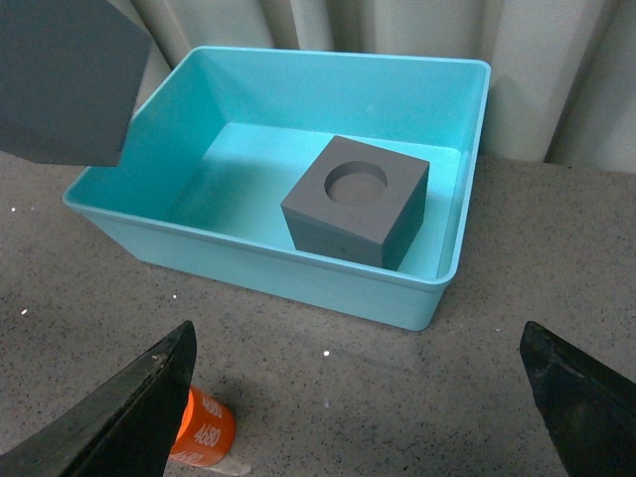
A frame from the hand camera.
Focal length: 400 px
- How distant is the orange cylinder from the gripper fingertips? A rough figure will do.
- 8 inches.
